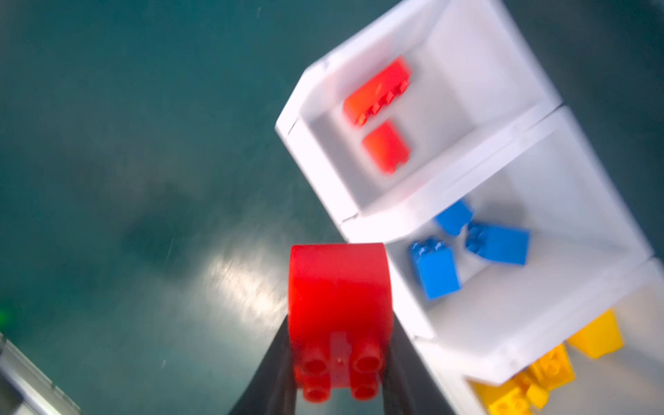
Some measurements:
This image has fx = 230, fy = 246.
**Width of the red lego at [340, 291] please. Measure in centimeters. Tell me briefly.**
Width-wise, the red lego at [340, 291] comes in at 3.2 cm.

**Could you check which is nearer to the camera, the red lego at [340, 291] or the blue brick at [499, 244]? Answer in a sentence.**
Between the blue brick at [499, 244] and the red lego at [340, 291], the nearer to the camera turns out to be the red lego.

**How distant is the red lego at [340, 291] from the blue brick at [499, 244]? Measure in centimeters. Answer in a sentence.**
The Euclidean distance from the blue brick at [499, 244] to the red lego at [340, 291] measures 21.3 cm.

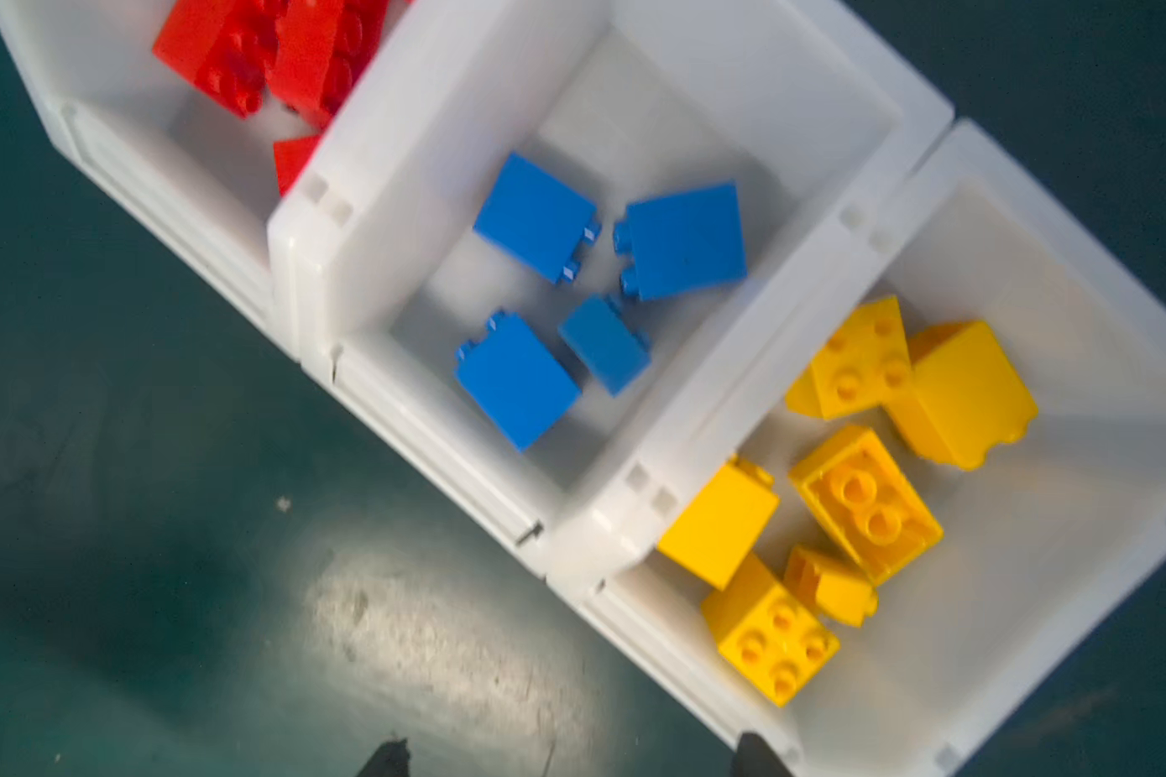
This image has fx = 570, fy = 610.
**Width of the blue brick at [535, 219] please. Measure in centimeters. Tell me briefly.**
Width-wise, the blue brick at [535, 219] comes in at 3.9 cm.

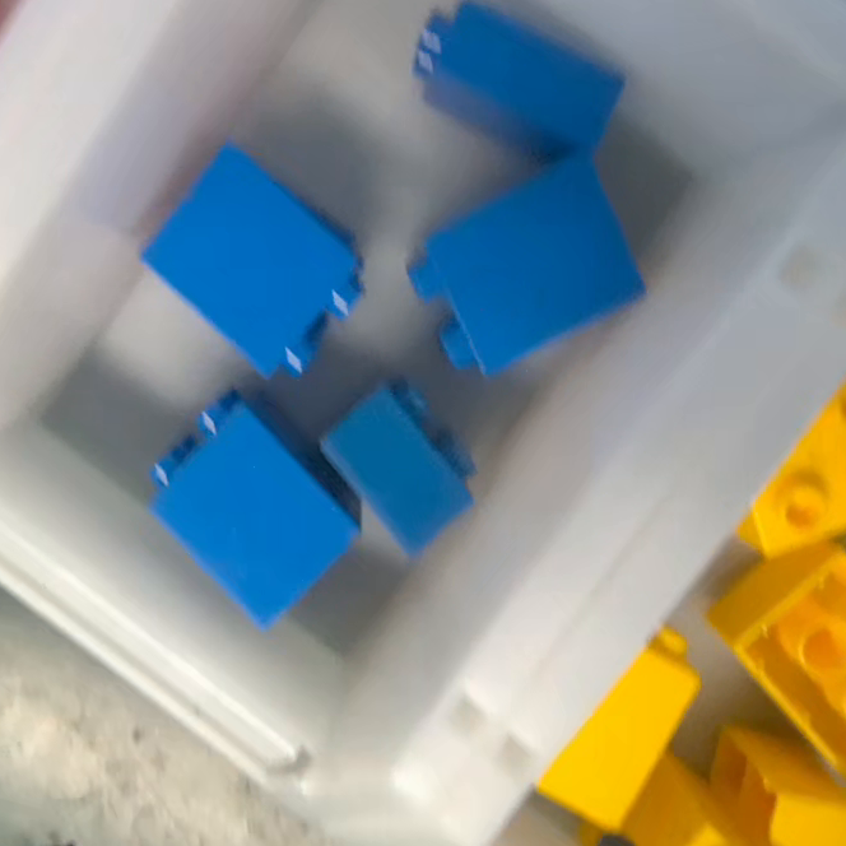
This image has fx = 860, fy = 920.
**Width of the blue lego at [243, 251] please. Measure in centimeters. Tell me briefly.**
Width-wise, the blue lego at [243, 251] comes in at 4.0 cm.

